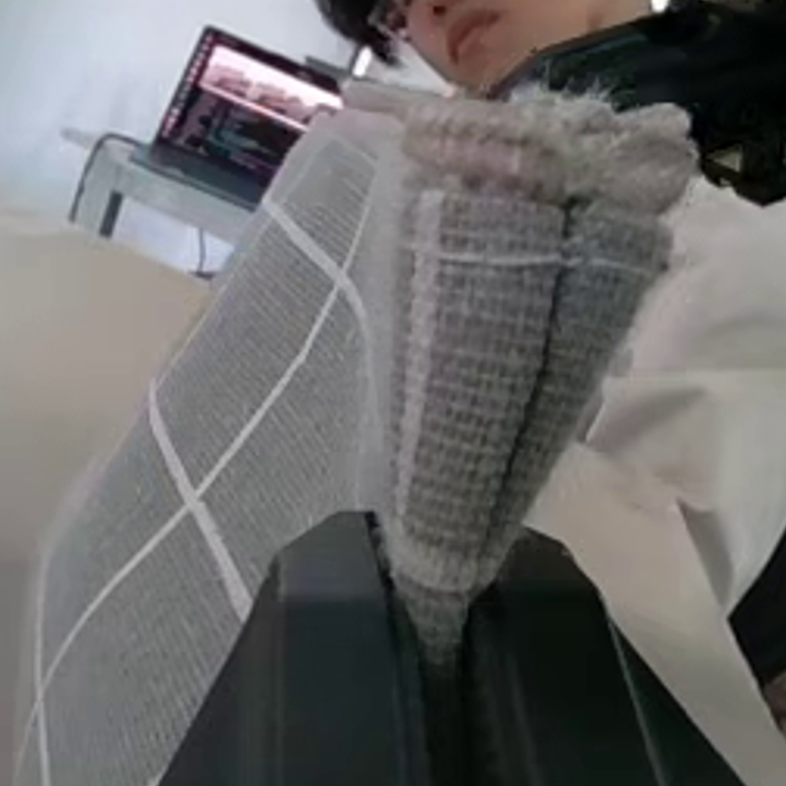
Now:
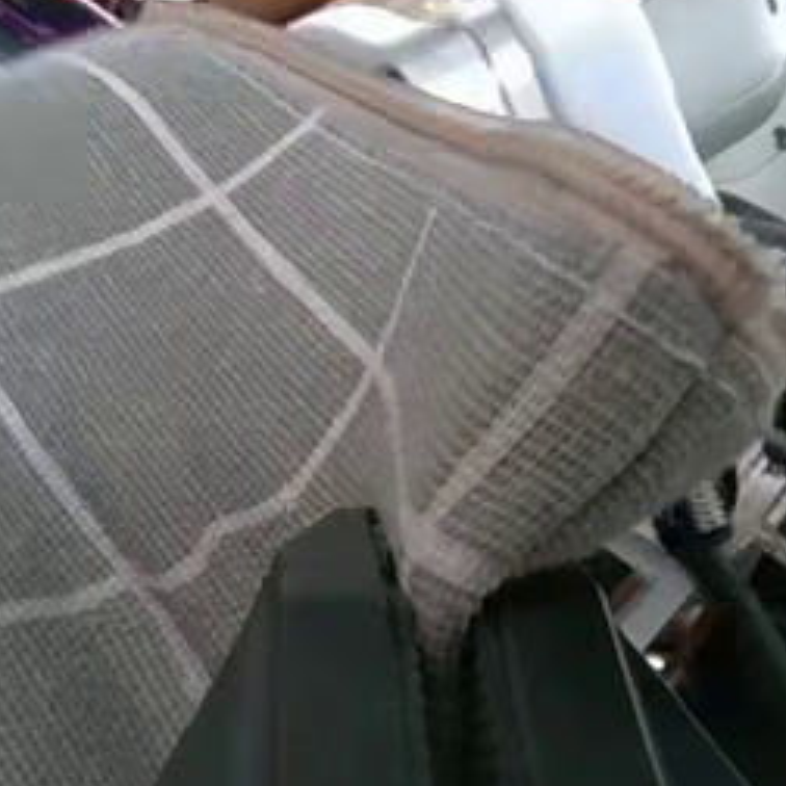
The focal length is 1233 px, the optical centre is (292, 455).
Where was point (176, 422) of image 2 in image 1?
hidden
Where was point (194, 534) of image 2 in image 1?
hidden
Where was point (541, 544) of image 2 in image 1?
on the gripper
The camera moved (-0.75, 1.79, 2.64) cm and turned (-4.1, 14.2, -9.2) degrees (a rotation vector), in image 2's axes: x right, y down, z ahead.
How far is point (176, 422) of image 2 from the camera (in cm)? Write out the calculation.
Match in image 1: hidden, so can't triangulate
Depth by eye ≈ 12.4 cm
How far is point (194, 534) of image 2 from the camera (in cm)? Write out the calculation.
Match in image 1: hidden, so can't triangulate
Depth by eye ≈ 11.6 cm
